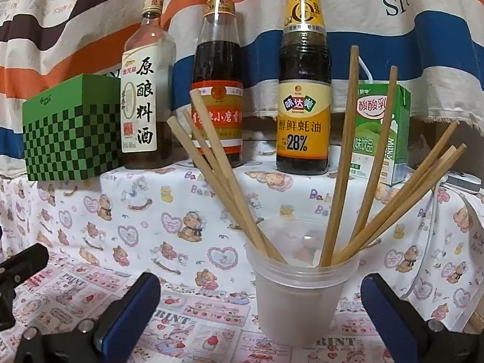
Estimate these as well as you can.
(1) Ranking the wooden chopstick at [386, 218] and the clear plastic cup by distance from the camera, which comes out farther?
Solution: clear plastic cup
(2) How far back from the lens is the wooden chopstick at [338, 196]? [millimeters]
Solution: 134
